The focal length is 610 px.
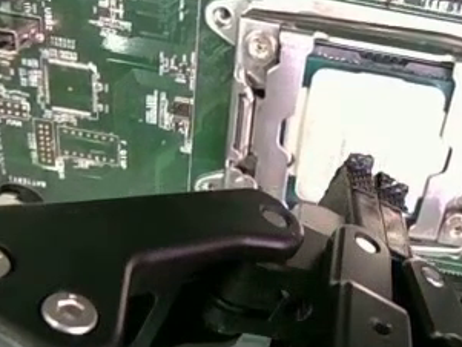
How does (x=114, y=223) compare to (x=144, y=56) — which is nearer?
(x=114, y=223)

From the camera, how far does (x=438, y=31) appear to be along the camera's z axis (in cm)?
16.6

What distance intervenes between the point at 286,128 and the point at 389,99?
3.1 cm

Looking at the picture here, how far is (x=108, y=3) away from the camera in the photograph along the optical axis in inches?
7.31

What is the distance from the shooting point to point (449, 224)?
18.6 centimetres

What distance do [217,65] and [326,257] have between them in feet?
0.297

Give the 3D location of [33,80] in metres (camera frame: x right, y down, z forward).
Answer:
(-0.060, -0.028, 0.202)

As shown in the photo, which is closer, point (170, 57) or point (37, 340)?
point (37, 340)

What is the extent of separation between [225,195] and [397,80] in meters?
0.080

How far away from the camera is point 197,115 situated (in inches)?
7.69

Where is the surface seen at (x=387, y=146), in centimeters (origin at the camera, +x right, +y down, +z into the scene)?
(4.6, -0.8, 17.8)

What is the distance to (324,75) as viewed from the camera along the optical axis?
0.568 feet

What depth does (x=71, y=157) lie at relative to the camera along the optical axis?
21.1cm

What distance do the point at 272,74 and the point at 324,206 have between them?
0.046 m

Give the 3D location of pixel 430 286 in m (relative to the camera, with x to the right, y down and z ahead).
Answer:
(0.039, 0.022, 0.115)

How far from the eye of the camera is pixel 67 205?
0.093 metres

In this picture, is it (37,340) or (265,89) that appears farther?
(265,89)

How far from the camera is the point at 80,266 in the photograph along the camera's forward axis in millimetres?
82

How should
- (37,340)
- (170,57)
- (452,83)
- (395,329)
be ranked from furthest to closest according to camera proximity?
(170,57), (452,83), (395,329), (37,340)

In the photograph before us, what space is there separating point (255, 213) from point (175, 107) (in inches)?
3.58

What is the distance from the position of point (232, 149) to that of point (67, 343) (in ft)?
0.416

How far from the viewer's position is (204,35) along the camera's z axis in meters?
0.184

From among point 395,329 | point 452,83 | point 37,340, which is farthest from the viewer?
point 452,83
